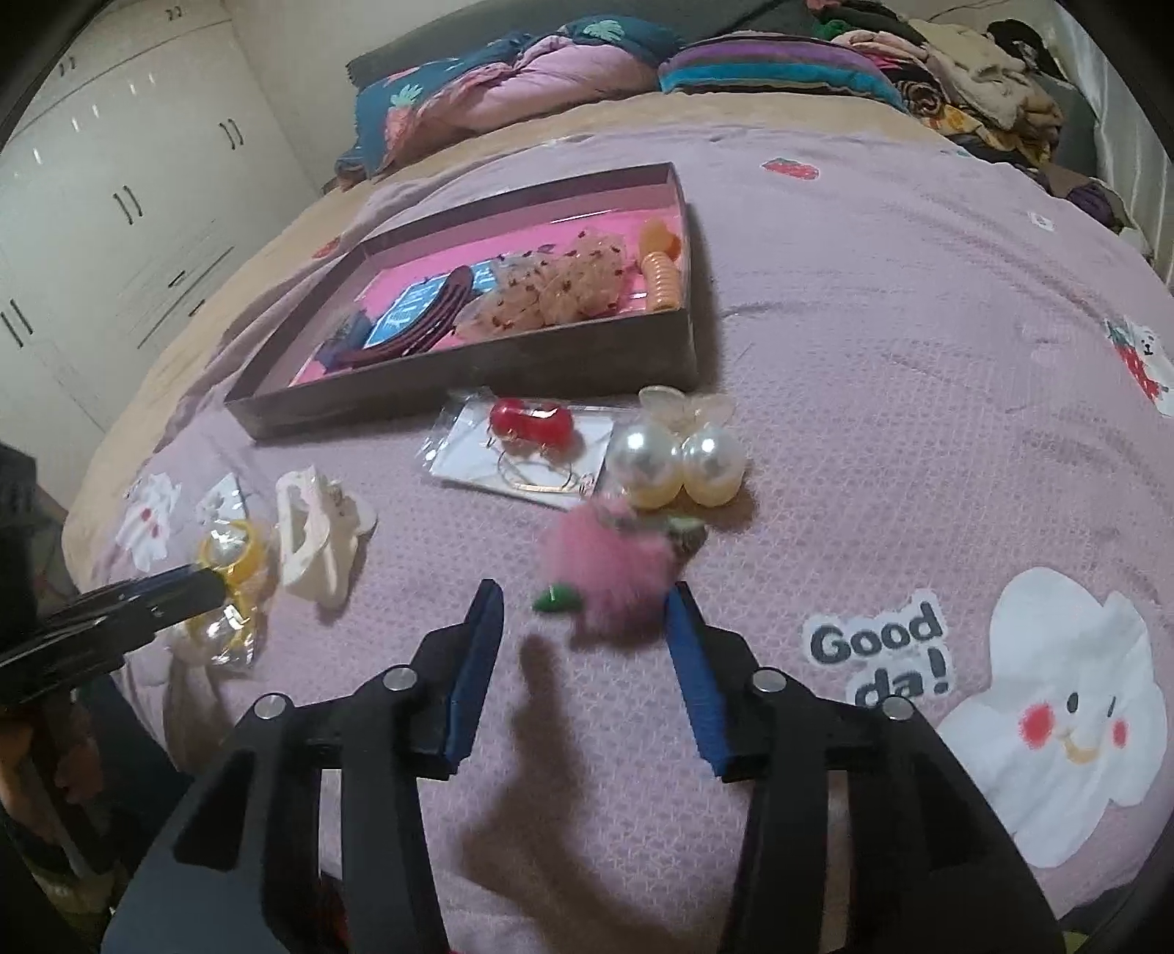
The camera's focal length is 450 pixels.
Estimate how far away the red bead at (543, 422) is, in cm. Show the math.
Actual size ~ 3.3 cm
Opposite edges: (490, 412), (573, 429)
Size in the image = sqrt((573 - 490)**2 + (429 - 412)**2) = 85 px
Distance = focal length * actual size / size in the image = 450 * 3.3 / 85 = 17.5 cm
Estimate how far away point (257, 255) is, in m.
1.03
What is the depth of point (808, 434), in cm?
15.2
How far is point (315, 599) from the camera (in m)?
0.15
